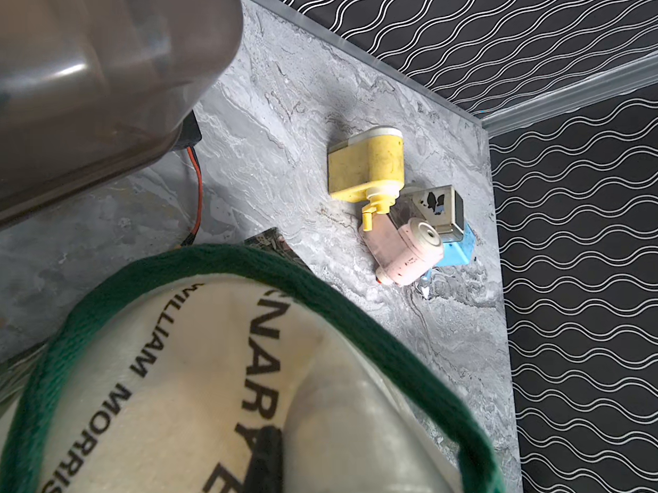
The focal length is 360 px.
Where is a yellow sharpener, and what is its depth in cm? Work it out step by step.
Location: (367, 158)
Edge pixels: (364, 132), (367, 230)
Span in pixels = sqrt((367 - 364)^2 + (230 - 132)^2) = 98 px
Physical span ≈ 10.7 cm
Depth = focal length * physical span / span in pixels = 360 * 10.7 / 98 = 39.3 cm
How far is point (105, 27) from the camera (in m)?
0.08
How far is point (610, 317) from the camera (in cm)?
63.7
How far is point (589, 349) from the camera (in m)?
0.66
